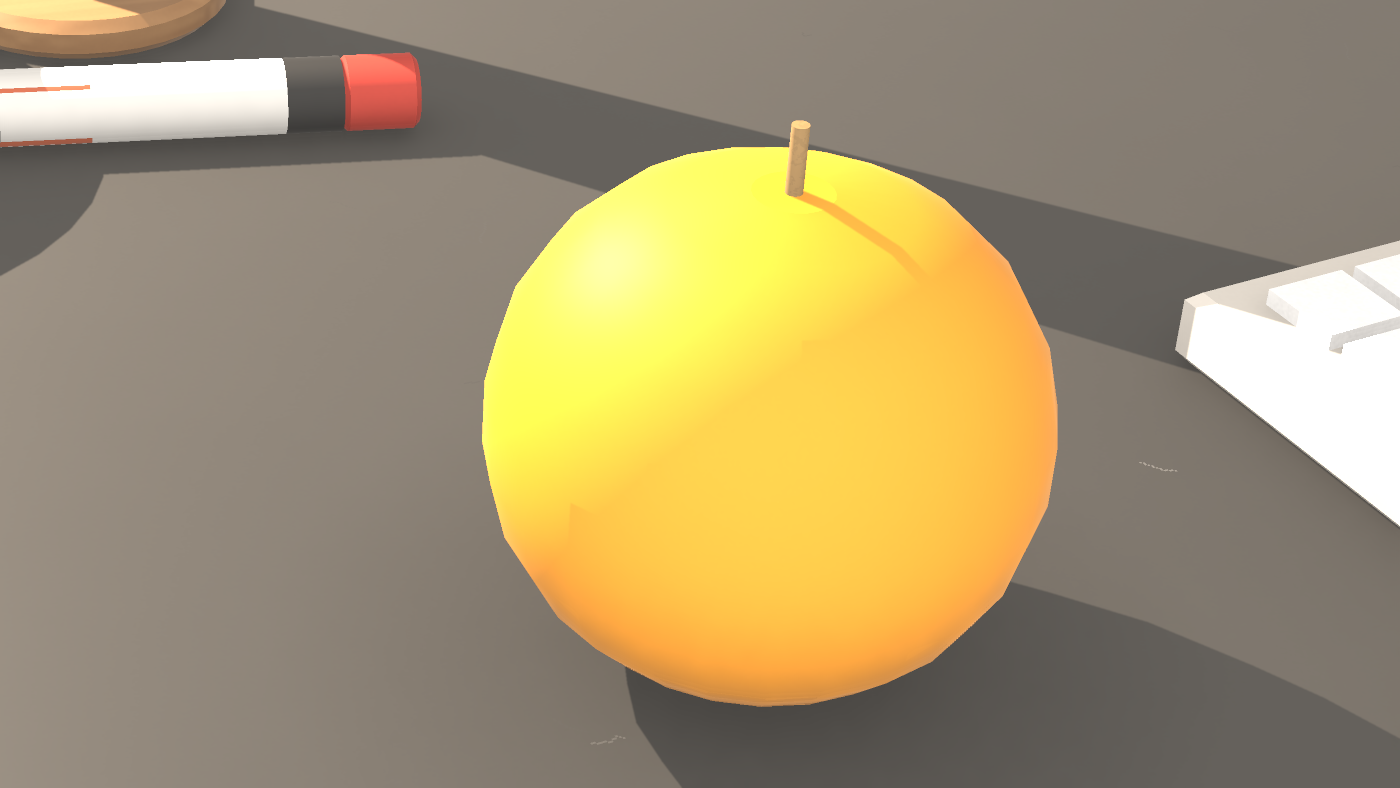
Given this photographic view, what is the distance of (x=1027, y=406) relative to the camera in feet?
1.346

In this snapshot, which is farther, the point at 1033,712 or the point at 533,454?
the point at 1033,712

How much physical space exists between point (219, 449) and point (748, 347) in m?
0.121

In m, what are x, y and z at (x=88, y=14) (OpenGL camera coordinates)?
(-0.117, 0.072, -0.588)

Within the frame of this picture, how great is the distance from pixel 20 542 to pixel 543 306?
98mm

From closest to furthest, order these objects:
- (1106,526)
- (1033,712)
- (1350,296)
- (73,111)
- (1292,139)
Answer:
(1033,712) < (1106,526) < (1350,296) < (73,111) < (1292,139)

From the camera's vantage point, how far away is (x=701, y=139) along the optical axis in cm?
58.1

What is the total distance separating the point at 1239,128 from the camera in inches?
23.68

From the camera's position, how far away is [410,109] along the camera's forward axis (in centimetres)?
56.8

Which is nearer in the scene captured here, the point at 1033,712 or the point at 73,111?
the point at 1033,712

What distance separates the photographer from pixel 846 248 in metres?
0.403

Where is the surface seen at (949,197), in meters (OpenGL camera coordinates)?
(0.046, 0.036, -0.569)

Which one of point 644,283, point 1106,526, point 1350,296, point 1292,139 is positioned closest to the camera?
point 644,283

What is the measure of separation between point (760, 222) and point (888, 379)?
2.8 centimetres

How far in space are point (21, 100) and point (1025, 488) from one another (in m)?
0.224

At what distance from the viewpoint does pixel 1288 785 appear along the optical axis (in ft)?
1.415

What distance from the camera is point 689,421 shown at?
393 millimetres

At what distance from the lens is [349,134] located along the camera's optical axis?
0.572m

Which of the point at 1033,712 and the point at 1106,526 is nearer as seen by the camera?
the point at 1033,712

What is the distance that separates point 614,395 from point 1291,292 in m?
0.161

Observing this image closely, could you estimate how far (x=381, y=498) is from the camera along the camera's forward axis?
1.554 ft

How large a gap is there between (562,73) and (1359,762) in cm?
23.3

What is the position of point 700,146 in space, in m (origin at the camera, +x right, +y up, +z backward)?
(0.000, 0.047, -0.578)
